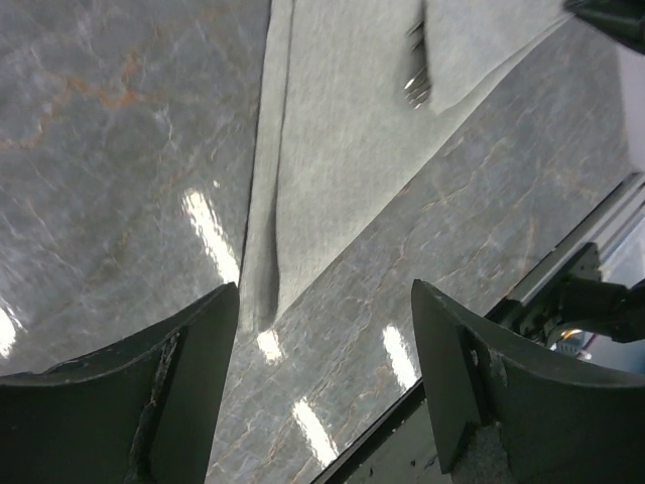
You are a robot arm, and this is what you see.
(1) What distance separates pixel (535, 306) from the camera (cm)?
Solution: approx. 45.4 cm
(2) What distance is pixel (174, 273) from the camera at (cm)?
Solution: approx. 23.4 cm
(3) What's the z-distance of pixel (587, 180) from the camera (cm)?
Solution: approx. 51.7 cm
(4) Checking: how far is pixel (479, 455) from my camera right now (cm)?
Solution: approx. 8.4 cm
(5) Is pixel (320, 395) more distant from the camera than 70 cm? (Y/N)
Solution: N
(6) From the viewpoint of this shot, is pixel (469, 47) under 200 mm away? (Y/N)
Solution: N
